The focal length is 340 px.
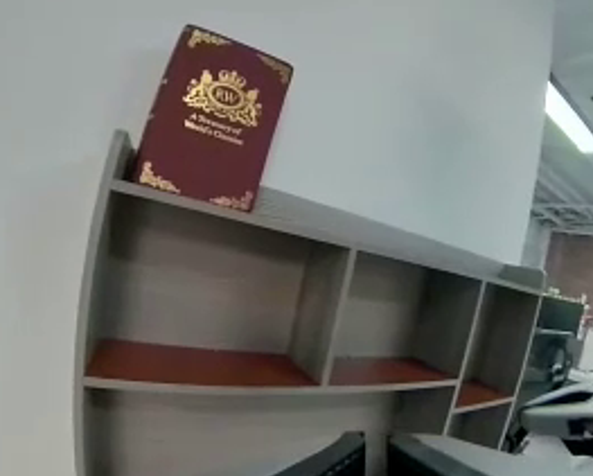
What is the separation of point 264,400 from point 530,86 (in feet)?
3.54

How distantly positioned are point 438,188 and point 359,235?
0.23 m

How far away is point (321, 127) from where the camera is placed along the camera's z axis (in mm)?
581

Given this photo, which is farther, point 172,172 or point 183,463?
point 183,463

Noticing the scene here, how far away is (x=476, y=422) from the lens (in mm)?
761

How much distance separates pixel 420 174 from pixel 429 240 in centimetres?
14.1

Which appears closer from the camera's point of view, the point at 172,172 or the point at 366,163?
the point at 172,172

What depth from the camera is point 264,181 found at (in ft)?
1.80

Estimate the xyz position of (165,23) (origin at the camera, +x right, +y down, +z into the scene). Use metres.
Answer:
(-0.205, -0.320, 0.476)

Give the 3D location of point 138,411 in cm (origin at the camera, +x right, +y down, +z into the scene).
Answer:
(-25.8, 26.5, 49.3)

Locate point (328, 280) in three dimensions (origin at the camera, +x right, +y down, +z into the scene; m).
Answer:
(0.046, 0.064, 0.506)

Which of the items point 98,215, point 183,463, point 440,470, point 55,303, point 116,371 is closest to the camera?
point 440,470

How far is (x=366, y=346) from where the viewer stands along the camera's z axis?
652 millimetres

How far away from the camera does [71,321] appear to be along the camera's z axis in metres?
0.45

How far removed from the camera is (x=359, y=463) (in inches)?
3.58

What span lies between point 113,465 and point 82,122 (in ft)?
1.71

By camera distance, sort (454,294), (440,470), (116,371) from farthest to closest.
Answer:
(454,294), (116,371), (440,470)

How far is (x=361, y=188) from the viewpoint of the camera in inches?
24.40

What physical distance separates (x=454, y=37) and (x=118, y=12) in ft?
2.24

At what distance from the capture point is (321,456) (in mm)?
88

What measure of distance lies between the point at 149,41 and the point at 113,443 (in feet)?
2.00

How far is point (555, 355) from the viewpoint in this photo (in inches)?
37.89

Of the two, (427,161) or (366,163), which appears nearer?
(366,163)
